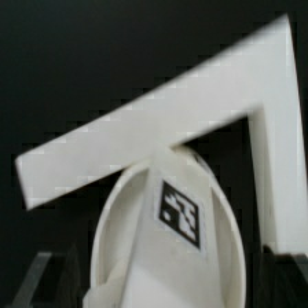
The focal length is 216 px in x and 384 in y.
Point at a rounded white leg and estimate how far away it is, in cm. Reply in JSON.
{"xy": [162, 234], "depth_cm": 8.7}
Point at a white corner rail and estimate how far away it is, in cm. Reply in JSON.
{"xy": [165, 117], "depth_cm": 13.2}
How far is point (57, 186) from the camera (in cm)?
14.0
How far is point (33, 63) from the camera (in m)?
0.163
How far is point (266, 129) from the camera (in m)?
0.132
